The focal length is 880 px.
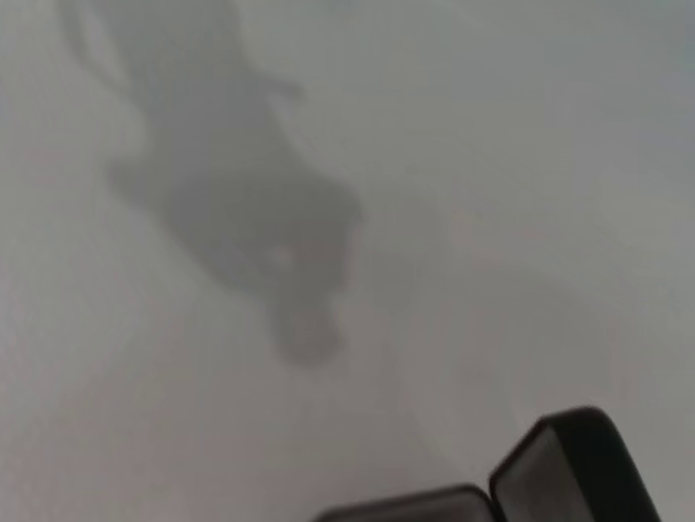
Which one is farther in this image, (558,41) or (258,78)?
(558,41)

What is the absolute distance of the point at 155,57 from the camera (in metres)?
0.313

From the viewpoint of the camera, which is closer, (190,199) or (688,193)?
(190,199)

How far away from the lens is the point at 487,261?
357 mm

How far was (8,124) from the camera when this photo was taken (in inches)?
10.49

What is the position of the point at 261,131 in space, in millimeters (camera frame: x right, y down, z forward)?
(-31, -47, 324)

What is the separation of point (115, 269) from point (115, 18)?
102 mm

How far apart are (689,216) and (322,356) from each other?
0.916 feet

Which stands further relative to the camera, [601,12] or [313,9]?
[601,12]

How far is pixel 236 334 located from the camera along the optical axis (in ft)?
0.886

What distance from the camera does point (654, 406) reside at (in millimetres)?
373

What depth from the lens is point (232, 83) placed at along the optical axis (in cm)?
32.8

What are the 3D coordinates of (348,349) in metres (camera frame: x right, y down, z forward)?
(0.000, 0.029, 0.292)

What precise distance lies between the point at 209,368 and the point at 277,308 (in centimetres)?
3.5

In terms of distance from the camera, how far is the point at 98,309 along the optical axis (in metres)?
0.251

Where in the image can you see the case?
[579, 505]

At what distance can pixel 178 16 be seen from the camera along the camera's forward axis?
1.084 feet

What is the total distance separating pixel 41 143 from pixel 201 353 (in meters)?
0.079
